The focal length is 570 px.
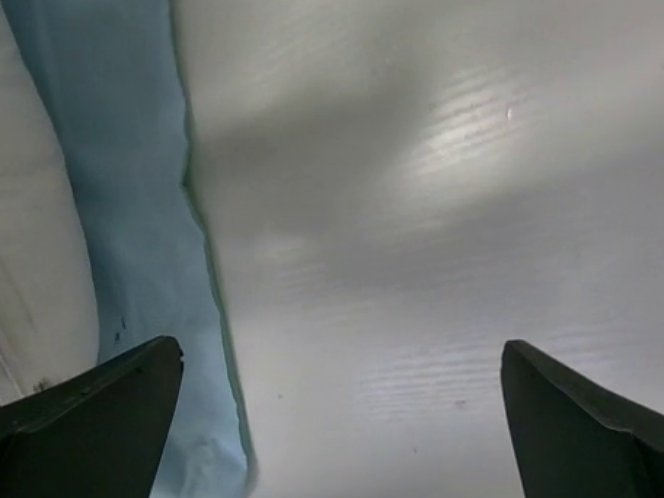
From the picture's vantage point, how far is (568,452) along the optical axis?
0.322 feet

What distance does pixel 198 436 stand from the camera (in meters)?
0.335

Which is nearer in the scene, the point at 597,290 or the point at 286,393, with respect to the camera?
the point at 597,290

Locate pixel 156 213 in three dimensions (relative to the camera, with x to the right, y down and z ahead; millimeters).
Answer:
(-91, -18, 302)

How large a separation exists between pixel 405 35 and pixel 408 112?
2.9 cm

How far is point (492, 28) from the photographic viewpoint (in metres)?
0.210

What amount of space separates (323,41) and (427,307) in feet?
0.397

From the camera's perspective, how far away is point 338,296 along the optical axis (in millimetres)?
268

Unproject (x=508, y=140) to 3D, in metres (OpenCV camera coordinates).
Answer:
(0.068, -0.041, 0.217)

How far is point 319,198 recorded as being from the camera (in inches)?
10.24

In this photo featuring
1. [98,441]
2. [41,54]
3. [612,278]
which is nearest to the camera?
[98,441]

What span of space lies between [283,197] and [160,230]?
3.03 inches

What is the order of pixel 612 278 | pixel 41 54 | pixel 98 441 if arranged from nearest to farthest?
pixel 98 441 < pixel 612 278 < pixel 41 54

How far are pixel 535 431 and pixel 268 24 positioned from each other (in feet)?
0.665

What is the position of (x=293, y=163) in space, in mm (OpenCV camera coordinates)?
(-17, -38, 262)

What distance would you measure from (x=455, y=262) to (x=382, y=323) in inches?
1.83

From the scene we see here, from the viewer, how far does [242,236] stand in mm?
285

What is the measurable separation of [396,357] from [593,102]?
13.5cm

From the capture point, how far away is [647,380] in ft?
0.703

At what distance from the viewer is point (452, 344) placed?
9.76 inches

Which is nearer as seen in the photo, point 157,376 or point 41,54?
point 157,376

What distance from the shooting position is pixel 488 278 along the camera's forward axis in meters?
0.233
